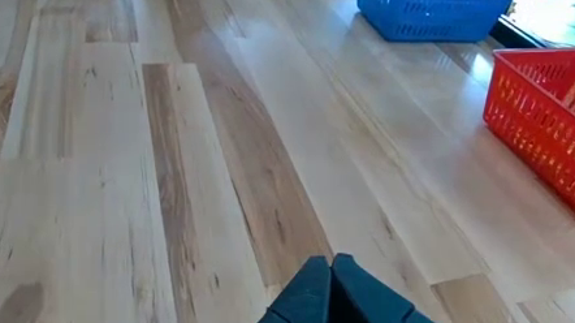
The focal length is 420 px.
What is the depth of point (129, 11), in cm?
41.7
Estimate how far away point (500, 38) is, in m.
0.497
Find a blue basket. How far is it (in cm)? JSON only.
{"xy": [422, 3], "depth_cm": 42.5}
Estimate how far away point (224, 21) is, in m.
0.431
